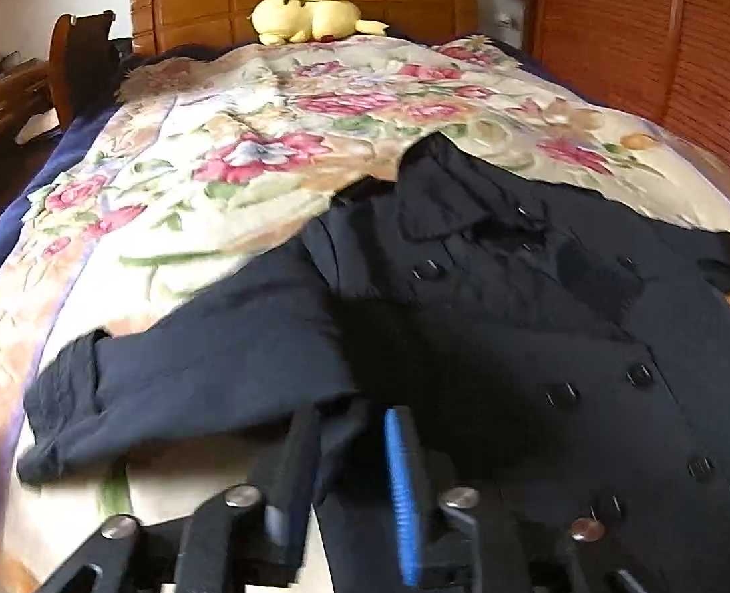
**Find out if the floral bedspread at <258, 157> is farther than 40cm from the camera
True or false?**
true

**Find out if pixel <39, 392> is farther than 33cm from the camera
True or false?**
false

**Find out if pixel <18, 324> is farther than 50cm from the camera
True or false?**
false

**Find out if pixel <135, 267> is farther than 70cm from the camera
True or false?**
false

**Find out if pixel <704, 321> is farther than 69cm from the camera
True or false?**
false

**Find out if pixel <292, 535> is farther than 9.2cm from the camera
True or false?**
false

